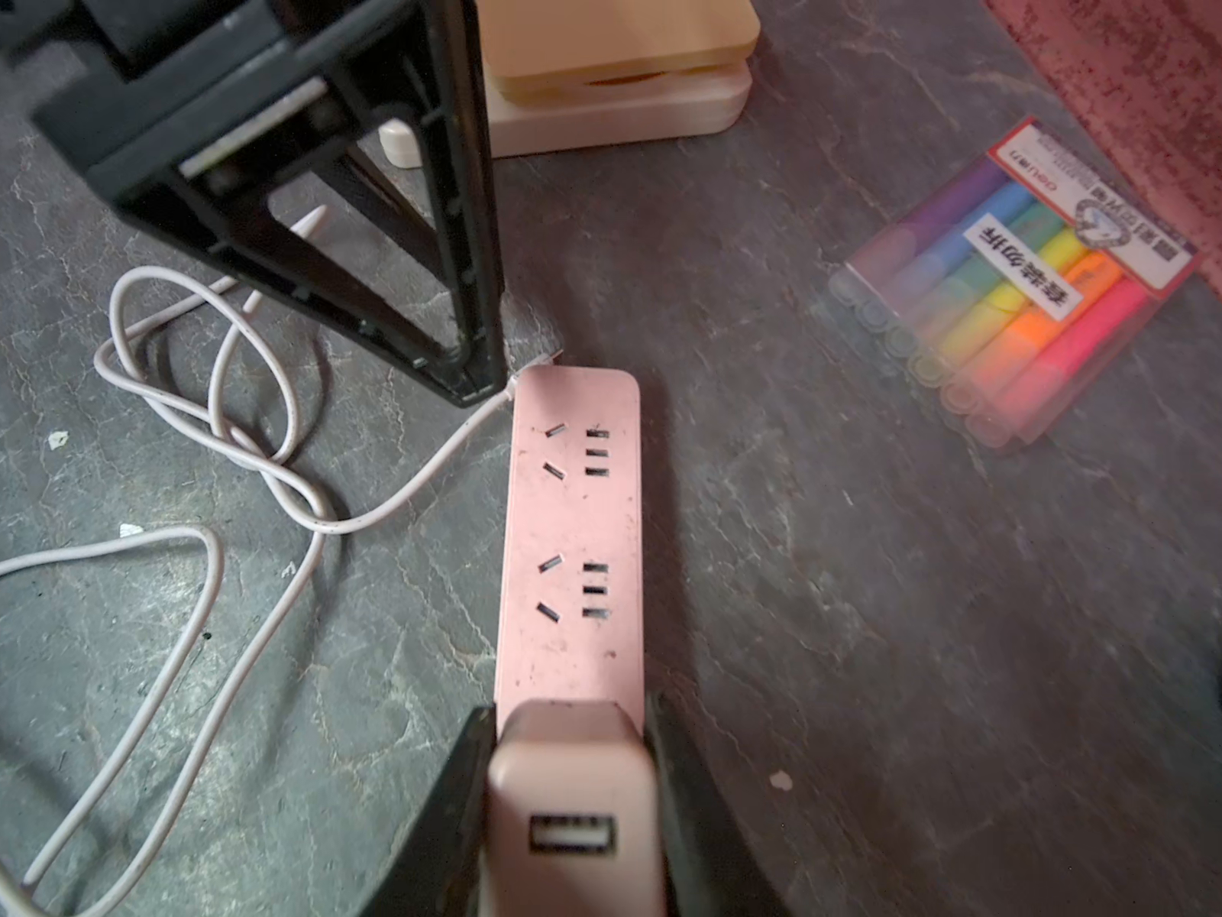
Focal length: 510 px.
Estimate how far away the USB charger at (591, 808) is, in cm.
7.2
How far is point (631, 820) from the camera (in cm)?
7.1
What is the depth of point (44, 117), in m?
0.078
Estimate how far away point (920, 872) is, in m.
0.165
